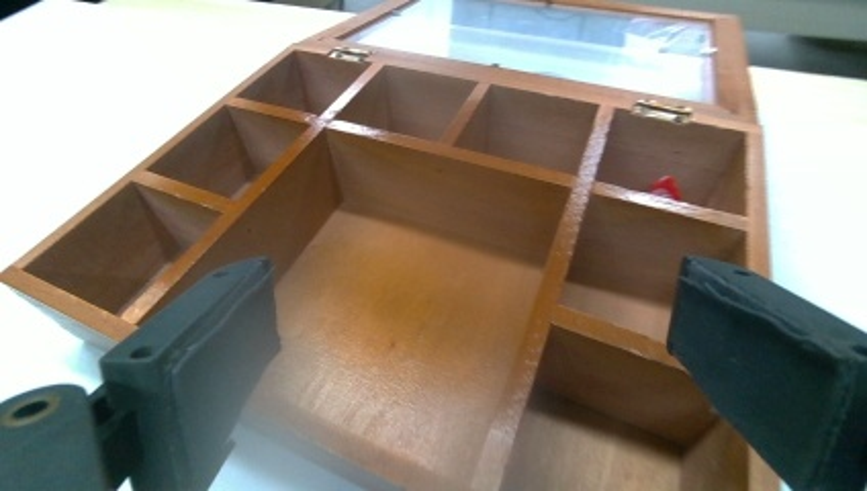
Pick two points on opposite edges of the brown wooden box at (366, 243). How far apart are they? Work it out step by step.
Real span ≈ 27.3 cm
Edges: (44, 241), (766, 247)
Apparent span = √((766 − 44)² + (247 − 241)²) = 722 px
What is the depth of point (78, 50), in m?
0.397
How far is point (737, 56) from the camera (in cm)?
26.8
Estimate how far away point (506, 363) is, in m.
0.185
